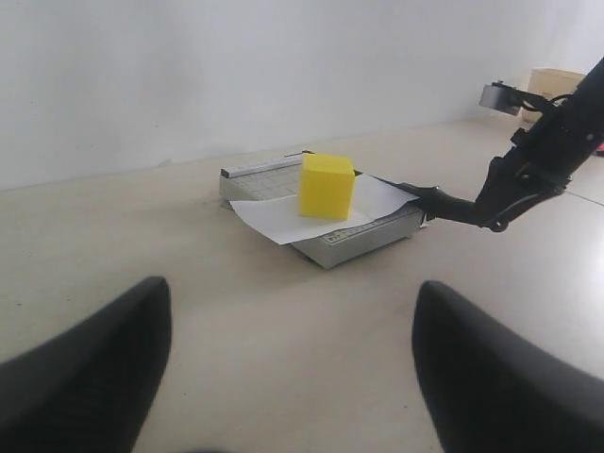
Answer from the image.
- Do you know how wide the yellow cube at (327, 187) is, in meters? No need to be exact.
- Roughly 0.07 m.
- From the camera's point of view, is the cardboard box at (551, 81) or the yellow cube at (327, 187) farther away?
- Probably the cardboard box.
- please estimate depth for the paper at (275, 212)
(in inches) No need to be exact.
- I'd say 22 in.
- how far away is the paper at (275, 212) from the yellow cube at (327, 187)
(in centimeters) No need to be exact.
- ~7 cm
